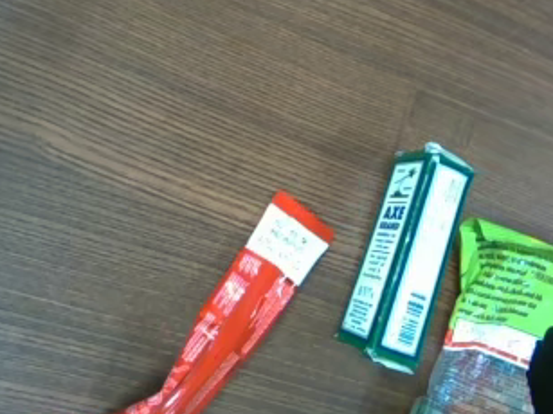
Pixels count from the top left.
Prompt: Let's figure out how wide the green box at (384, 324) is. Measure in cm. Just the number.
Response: 3.5

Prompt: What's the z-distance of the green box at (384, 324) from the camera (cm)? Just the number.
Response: 24.8

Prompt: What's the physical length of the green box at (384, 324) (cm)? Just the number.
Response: 9.7

